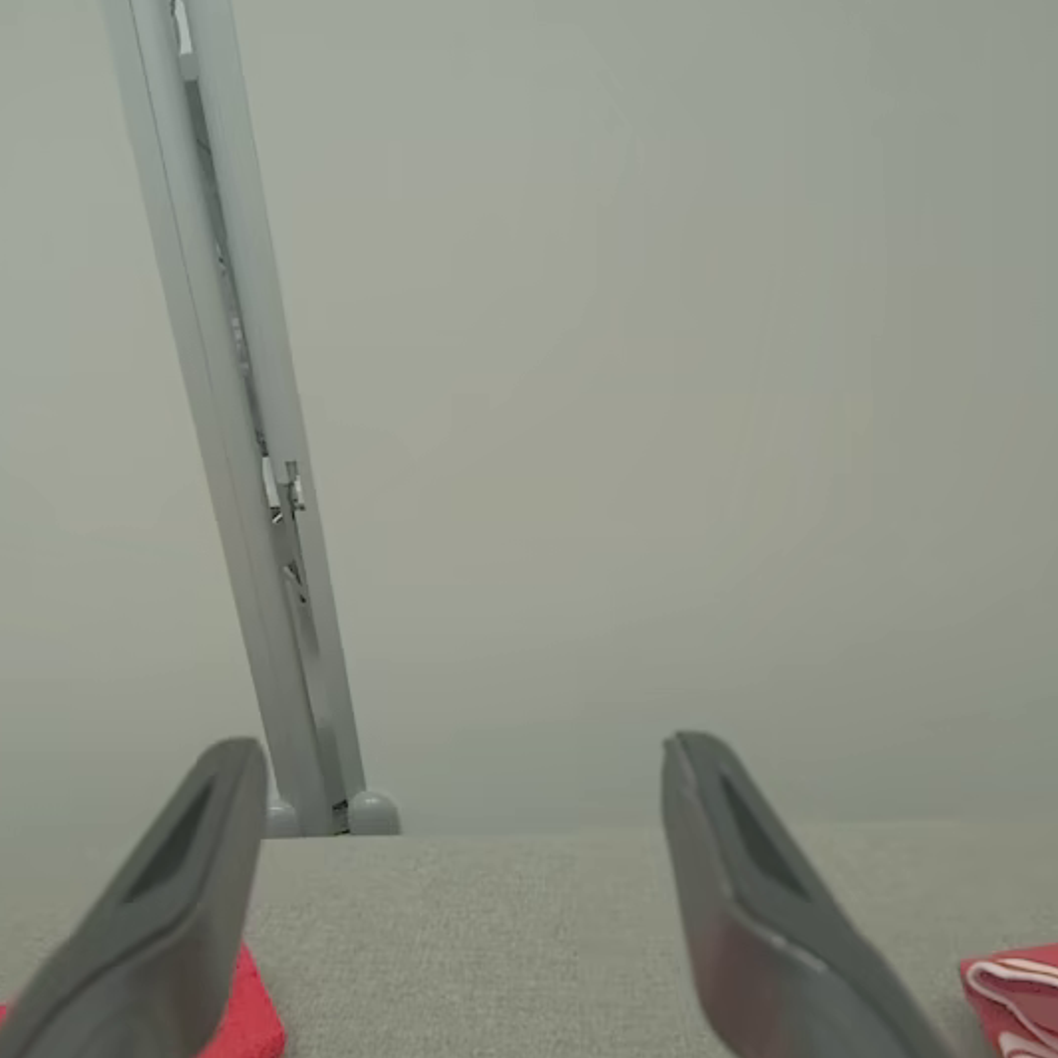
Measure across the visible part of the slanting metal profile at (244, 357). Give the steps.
Actual size: about 7.4 cm
Edge pixels: (182, 370), (287, 349)
Apparent size = sqrt((287 - 182)^2 + (370 - 349)^2) = 107 px
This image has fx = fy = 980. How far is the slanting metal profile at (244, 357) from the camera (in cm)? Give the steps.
Distance from the camera = focal length * actual size / apparent size = 980 * 7.4 / 107 = 67.8 cm
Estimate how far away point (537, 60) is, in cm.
57.6
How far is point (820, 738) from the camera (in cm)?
67.0
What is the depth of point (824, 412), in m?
0.603
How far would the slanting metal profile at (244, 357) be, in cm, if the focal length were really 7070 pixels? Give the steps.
Distance from the camera = focal length * actual size / apparent size = 7070 * 7.4 / 107 = 489.0 cm
